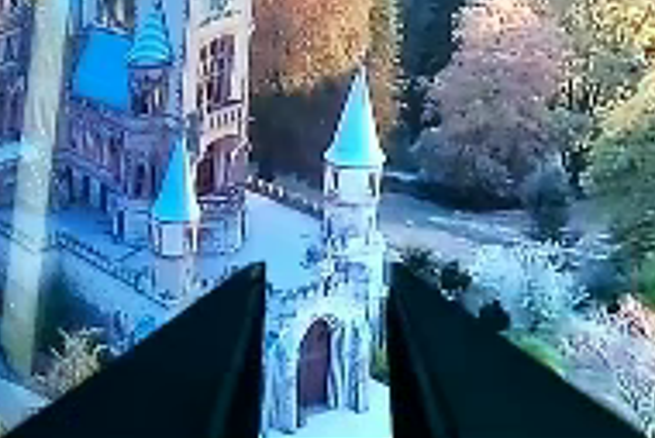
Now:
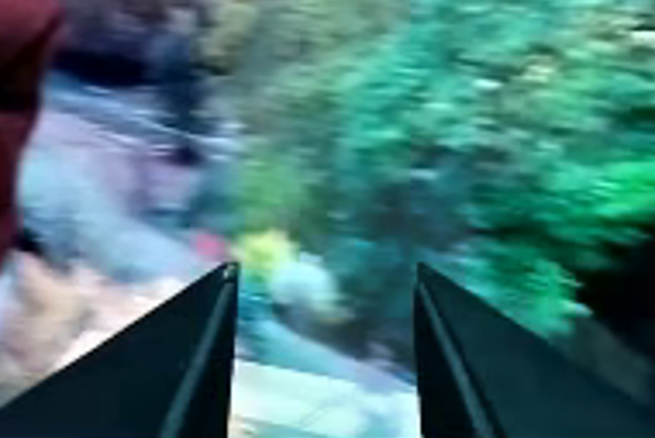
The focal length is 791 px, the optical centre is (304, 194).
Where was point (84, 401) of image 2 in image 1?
on the gripper
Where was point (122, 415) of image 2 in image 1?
on the gripper
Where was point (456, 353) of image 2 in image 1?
on the gripper
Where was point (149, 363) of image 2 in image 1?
on the gripper
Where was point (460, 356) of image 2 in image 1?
on the gripper
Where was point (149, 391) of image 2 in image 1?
on the gripper
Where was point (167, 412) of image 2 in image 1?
on the gripper
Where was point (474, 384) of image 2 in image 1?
on the gripper
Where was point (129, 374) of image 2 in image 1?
on the gripper
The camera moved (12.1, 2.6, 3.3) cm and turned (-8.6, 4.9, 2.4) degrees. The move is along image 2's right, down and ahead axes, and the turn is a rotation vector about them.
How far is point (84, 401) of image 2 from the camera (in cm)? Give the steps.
In image 1: it moves with the camera, so can't triangulate
Estimated depth ≈ 10.5 cm
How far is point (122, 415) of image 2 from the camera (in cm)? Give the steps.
In image 1: it moves with the camera, so can't triangulate
Estimated depth ≈ 10.2 cm
